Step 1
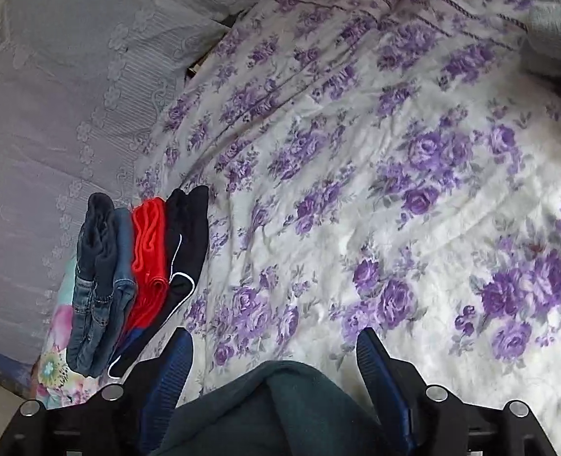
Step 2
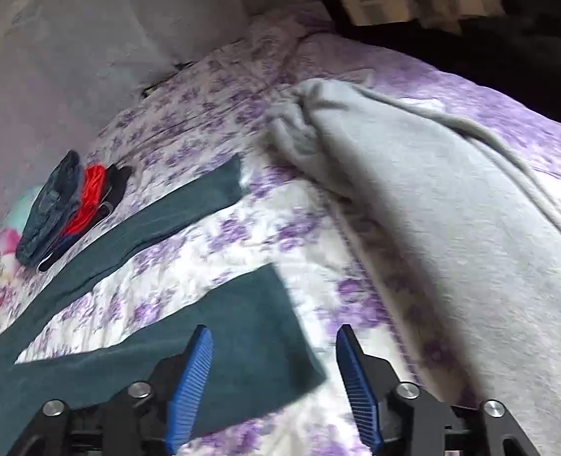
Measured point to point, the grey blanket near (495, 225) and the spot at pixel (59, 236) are 0.664 meters apart.
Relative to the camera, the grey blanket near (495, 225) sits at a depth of 0.123 meters.
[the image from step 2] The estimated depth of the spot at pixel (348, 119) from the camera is 0.257 meters.
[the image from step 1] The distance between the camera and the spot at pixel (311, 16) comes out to 0.355 meters.
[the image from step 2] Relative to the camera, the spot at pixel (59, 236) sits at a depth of 0.496 meters.
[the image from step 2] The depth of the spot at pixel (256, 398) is 0.148 meters.
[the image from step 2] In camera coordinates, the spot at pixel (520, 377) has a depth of 0.079 meters.
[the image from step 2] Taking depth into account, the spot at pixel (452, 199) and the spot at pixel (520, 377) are 0.099 meters apart.
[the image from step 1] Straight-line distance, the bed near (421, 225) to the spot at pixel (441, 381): 0.075 meters.
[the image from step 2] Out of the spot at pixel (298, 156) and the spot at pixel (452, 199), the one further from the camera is the spot at pixel (298, 156).
